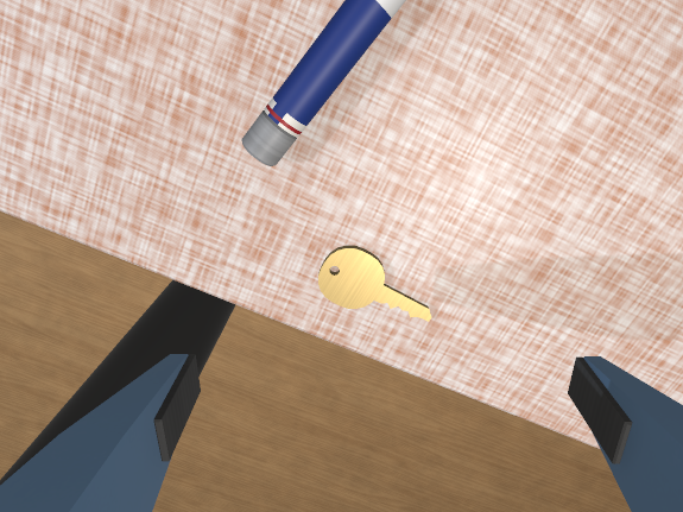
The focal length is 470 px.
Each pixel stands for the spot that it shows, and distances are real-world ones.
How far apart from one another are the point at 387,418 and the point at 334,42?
1.121 meters

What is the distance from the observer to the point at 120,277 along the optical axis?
1039 mm

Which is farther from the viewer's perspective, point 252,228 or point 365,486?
point 365,486

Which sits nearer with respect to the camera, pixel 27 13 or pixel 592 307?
pixel 27 13

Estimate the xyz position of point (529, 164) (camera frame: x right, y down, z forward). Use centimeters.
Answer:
(6.8, -3.3, 17.0)

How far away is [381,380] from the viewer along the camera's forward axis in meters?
1.117

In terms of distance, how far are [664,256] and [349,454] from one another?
3.764 ft

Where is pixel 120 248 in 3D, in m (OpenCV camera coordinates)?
(-0.087, -0.003, 0.189)

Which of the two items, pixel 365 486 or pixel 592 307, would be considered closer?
pixel 592 307

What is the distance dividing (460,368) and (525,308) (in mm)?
38

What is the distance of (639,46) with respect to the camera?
0.155m

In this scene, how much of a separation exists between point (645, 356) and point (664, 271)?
0.131 feet

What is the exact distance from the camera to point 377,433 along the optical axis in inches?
46.34

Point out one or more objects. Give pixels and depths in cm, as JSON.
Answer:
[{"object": "marker", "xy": [327, 63], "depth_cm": 14.7}, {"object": "key", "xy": [362, 283], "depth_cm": 18.7}]

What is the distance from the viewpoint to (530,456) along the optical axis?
1190mm

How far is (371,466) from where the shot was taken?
3.998 ft

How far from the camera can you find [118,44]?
16.1cm

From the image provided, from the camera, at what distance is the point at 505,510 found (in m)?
1.262
